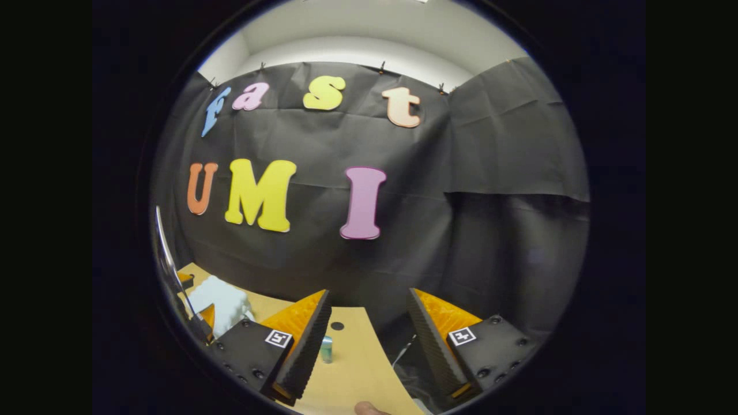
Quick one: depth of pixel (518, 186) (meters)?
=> 0.525 meters
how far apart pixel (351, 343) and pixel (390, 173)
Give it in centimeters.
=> 80.5 centimeters
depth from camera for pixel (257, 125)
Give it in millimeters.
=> 658 millimeters
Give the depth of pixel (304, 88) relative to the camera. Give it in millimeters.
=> 657 millimeters
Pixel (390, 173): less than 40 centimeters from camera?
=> no
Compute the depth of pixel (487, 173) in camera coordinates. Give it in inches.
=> 25.8 inches
